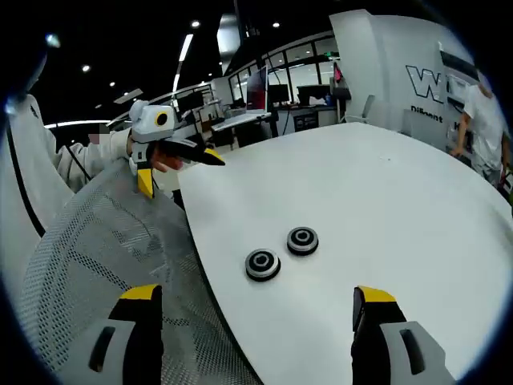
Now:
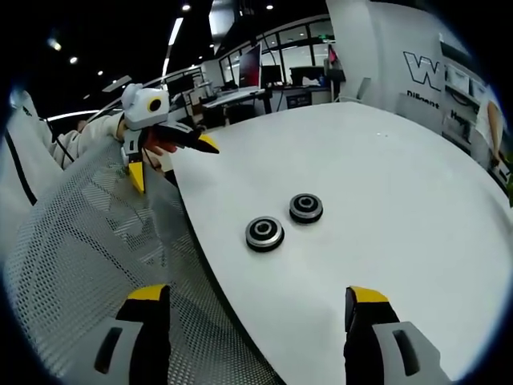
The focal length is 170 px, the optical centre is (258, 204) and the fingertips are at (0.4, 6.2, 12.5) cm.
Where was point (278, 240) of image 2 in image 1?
[275, 270]
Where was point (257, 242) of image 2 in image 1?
[256, 273]
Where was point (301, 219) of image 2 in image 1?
[298, 252]
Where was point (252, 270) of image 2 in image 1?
[251, 298]
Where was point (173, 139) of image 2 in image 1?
[179, 154]
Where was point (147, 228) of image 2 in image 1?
[154, 245]
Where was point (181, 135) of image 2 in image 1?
[187, 150]
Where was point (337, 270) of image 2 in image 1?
[333, 294]
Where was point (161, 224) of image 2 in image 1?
[167, 242]
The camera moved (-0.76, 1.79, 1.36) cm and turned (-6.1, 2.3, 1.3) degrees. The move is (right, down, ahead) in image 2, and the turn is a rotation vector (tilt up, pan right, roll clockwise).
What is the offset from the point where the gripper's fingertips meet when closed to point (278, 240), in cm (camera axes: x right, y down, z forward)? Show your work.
Match in image 1: (275, 270)
Lens distortion: small
Corrected for the turn = (275, 270) rotated by (6.1, -2.3, -1.3) degrees = (269, 249)
Disparity in x = 269 - 278 = -9 px, too small to triangulate
Depth by eye ≈ 18.6 cm
Right of the camera = (x - centre x) × depth / focal length = (278 - 258) × 18.6 / 170 = 2.2 cm
Down from the camera = (y - centre y) × depth / focal length = (240 - 204) × 18.6 / 170 = 3.9 cm
Offset = (right, down, depth) - fingertips = (2.2, 3.9, 18.6) - (0.4, 6.2, 12.5) = (1.8, -2.3, 6.1) cm
Between the fingers? no
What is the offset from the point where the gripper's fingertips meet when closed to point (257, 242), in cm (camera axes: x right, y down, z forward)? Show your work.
Match in image 1: (256, 273)
Lens distortion: too large to triangulate
Depth by eye ≈ 18.6 cm
Right of the camera = (x - centre x) × depth / focal length = (257 - 258) × 18.6 / 170 = -0.1 cm
Down from the camera = (y - centre y) × depth / focal length = (242 - 204) × 18.6 / 170 = 4.2 cm
Offset = (right, down, depth) - fingertips = (-0.1, 4.2, 18.6) - (0.4, 6.2, 12.5) = (-0.5, -2.0, 6.1) cm
Between the fingers? no
